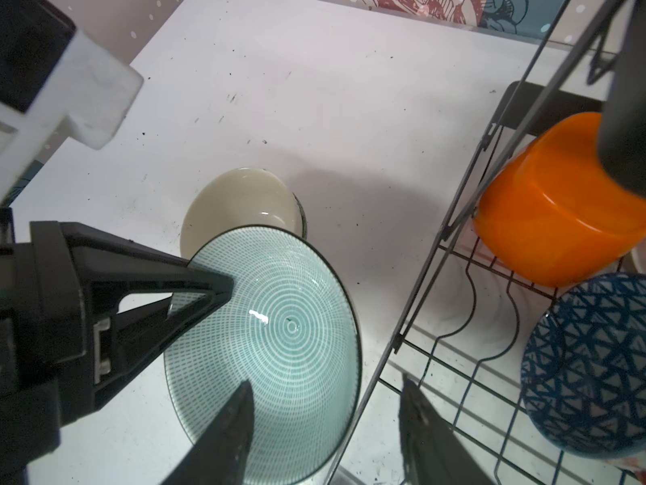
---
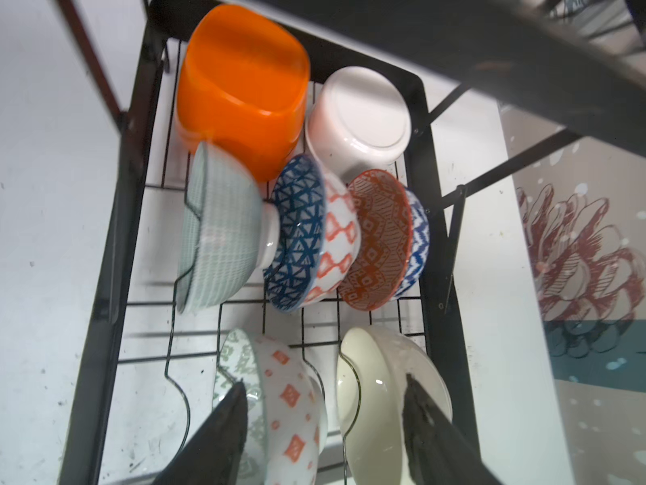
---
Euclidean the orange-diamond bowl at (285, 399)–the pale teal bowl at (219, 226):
94 millimeters
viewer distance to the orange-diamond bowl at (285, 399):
147 millimeters
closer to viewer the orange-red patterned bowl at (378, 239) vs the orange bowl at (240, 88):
The orange bowl
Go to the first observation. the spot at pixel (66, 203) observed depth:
399 millimeters
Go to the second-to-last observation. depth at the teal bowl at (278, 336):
175 millimeters
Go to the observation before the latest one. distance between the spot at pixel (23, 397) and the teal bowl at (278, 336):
109 millimeters
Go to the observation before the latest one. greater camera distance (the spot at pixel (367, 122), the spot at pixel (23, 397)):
The spot at pixel (367, 122)
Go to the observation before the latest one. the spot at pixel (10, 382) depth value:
80 millimeters
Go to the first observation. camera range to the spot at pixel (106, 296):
113 millimeters
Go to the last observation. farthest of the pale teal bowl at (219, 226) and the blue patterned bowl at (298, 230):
The blue patterned bowl
